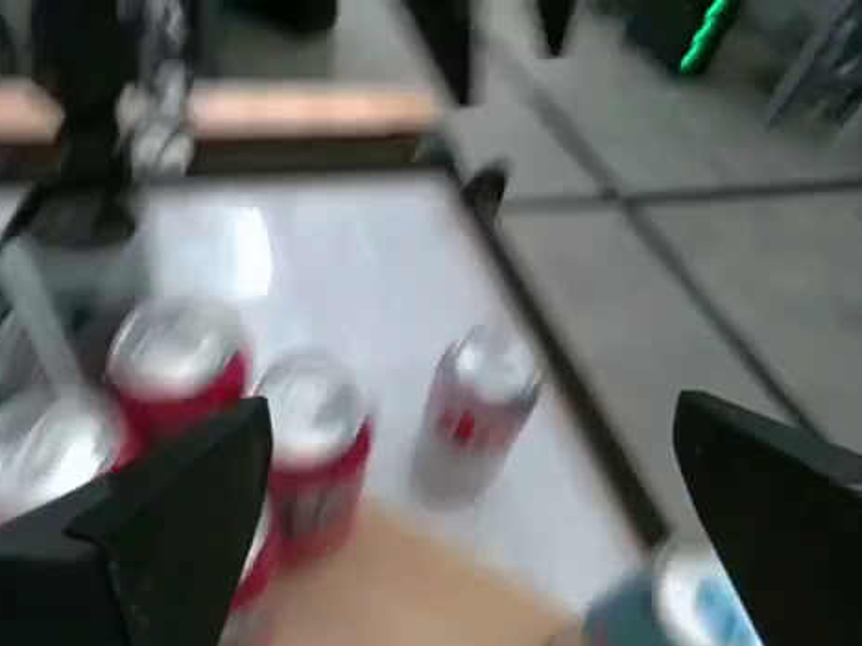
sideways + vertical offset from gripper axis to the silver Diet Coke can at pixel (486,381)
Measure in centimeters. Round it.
right 3cm and down 10cm
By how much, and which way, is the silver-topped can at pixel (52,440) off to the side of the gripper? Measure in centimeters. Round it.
left 15cm
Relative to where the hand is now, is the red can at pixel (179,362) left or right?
left
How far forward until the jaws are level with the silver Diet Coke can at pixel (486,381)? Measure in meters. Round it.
around 0.23m
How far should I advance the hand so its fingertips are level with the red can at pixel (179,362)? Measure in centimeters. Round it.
around 16cm
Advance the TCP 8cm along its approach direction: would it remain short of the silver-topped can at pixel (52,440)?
yes
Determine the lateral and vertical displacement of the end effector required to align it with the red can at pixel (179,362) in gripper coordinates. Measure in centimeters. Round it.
left 12cm and down 5cm
